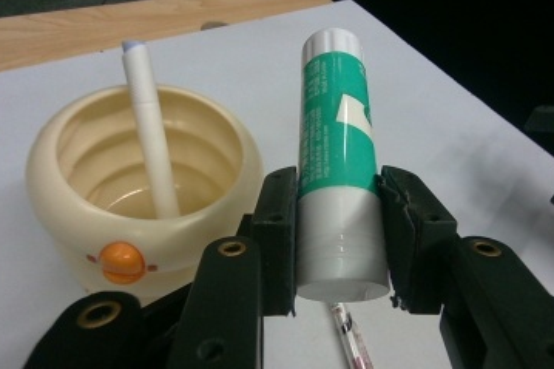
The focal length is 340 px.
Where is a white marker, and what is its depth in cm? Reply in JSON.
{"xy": [142, 85], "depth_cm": 15.2}
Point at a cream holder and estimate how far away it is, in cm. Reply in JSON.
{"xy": [130, 252], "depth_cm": 12.8}
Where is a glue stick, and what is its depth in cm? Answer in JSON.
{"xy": [340, 241], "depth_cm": 8.3}
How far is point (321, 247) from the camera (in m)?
0.08
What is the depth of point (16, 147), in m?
0.23
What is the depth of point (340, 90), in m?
0.12
